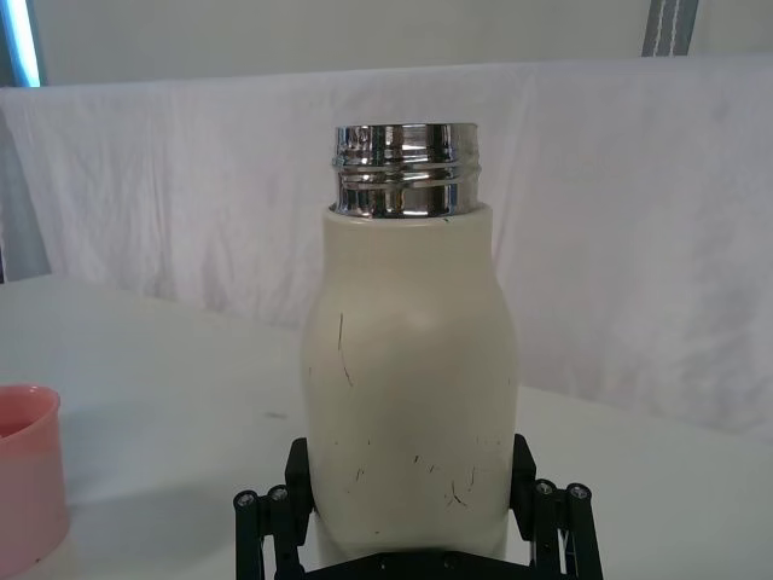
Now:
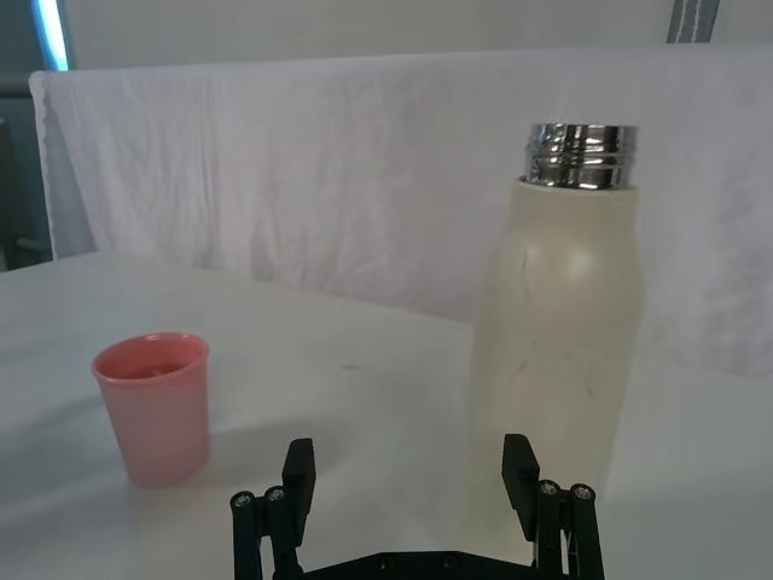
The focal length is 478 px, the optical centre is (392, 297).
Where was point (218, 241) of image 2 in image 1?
[169, 266]
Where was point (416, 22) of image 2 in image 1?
[383, 39]
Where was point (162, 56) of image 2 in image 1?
[130, 74]
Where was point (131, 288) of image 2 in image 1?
[65, 316]
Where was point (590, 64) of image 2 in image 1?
[550, 80]
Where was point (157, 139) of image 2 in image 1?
[109, 158]
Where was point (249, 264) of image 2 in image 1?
[201, 291]
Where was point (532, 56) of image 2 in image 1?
[488, 71]
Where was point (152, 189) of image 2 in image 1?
[105, 210]
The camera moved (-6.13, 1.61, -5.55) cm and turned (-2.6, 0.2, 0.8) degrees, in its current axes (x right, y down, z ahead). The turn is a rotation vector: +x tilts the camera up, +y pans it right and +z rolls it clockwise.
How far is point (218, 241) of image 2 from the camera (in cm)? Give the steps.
Match in image 1: (169, 266)
Lens distortion: small
Corrected for the turn = (169, 266) rotated by (2.6, -0.2, -0.8) degrees = (166, 247)
Disparity in x = 166 − 218 = -52 px
Pixels from centre = 166 − 392 = -226 px
Depth = (focal length × move right − pixels from centre × move ahead) / disparity = (478 × (-6.13) − (-226) × (-5.55)) / (-52) = (-2930.14 − 1254.3) / (-52) = -4184.44 / (-52) = 80.5 cm
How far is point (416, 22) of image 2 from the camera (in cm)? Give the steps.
Match in image 1: (383, 39)
Lens distortion: small
Corrected for the turn = (383, 39) rotated by (2.6, -0.2, -0.8) degrees = (377, 10)
Disparity in x = 377 − 416 = -39 px
Pixels from centre = 377 − 392 = -15 px
Depth = (focal length × move right − pixels from centre × move ahead) / disparity = (478 × (-6.13) − (-15) × (-5.55)) / (-39) = (-2930.14 − 83.25) / (-39) = -3013.39 / (-39) = 77.3 cm
